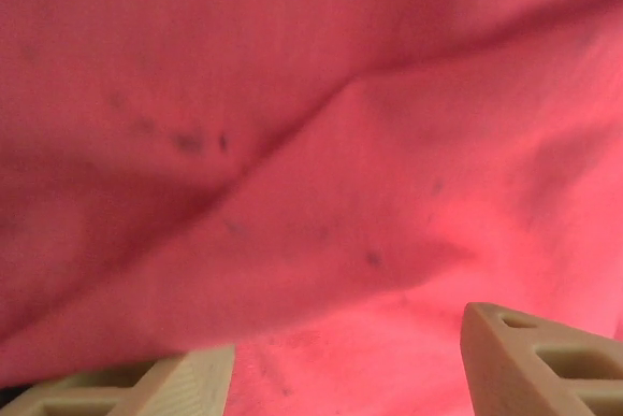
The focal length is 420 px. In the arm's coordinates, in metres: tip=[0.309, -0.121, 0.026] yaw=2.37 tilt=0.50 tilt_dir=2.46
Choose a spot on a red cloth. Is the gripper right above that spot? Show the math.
Red cloth: pixel (294, 135)
Going straight down, the gripper lands at: (334, 311)
Error right in the image ≈ -0.006 m
Error up in the image ≈ 0.043 m
Image right, in the arm's axes = (cos(yaw), sin(yaw)) = (cos(2.37), sin(2.37)) = (-0.717, 0.697)
Image up, in the arm's axes = (-sin(yaw), cos(yaw)) = (-0.697, -0.717)
Move = error right × image right + error up × image up = -0.006 × (-0.717, 0.697) + 0.043 × (-0.697, -0.717) = (-0.026, -0.035) m
New position = tip + move = (0.309, -0.121) + (-0.026, -0.035) = (0.283, -0.156) m
Length of the move = √((-0.026)² + (-0.035)²) = 0.044 m
Lined up (within 0.02 m)? 0.044 ≥ 0.02, so no
